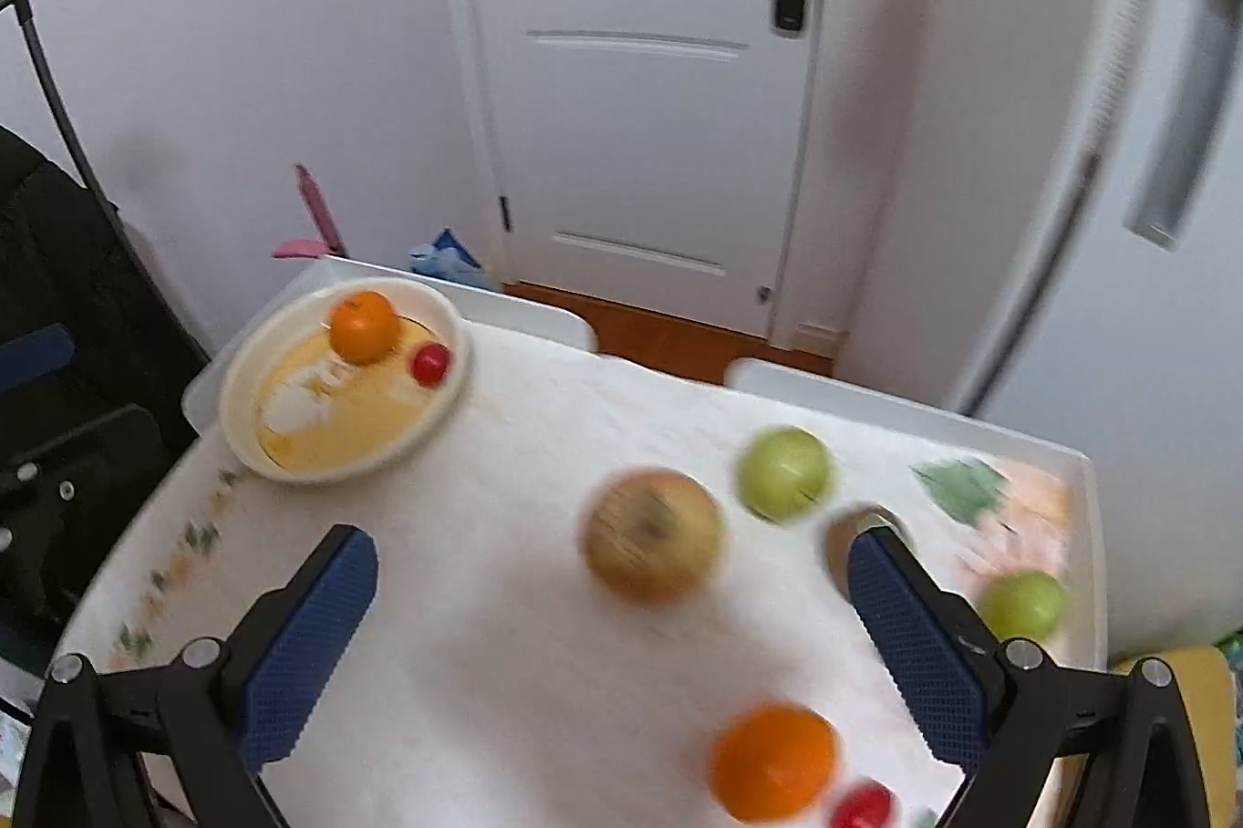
Which way, right or left in the camera's view, would the reddish apple move if kicked on the side turned toward the small red fruit near (861, 813)? left
Which side of the reddish apple, right or left, should a spoon go if it must sit between the reddish apple and the small red fruit near (861, 813) in the picture? right
